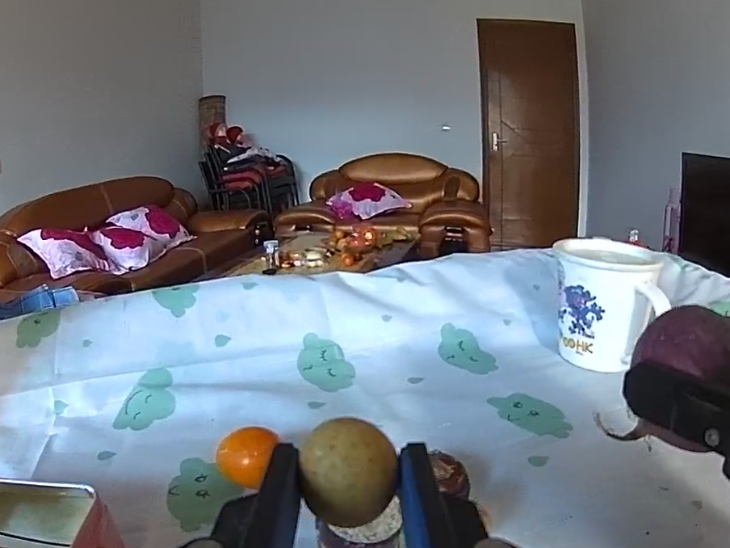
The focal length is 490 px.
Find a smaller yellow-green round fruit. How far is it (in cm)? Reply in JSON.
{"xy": [346, 457], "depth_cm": 10.7}
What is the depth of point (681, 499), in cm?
22.1
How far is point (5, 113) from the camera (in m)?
2.18
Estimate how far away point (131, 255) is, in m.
2.46
